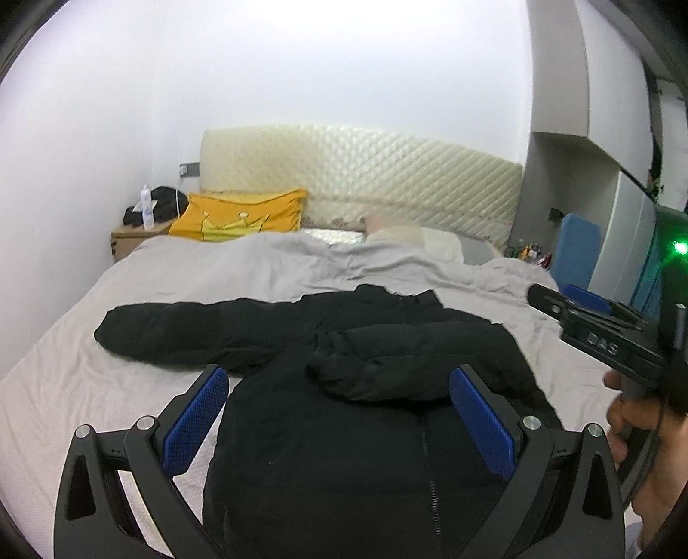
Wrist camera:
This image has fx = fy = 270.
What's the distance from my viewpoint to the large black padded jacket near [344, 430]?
331 mm
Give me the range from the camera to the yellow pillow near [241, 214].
1122 mm
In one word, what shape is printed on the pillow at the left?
Crown
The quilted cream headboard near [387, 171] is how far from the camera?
1193 mm
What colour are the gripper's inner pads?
Blue
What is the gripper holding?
The gripper isn't holding anything.
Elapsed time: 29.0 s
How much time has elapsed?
29.0 s
